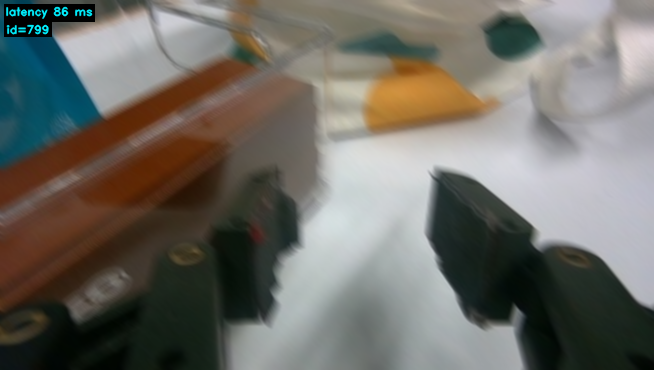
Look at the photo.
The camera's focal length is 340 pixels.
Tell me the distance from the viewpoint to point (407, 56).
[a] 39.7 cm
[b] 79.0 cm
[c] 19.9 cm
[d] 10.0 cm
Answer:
c
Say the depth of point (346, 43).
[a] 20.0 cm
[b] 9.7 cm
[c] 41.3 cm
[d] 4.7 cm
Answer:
a
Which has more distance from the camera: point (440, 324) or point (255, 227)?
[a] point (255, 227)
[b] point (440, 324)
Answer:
b
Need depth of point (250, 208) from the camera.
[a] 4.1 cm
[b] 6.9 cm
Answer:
b
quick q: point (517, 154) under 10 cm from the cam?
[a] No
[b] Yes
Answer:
a
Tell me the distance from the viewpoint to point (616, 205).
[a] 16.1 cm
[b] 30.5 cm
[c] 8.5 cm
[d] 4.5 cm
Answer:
a
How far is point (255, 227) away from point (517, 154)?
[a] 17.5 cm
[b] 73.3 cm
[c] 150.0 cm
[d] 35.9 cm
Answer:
a
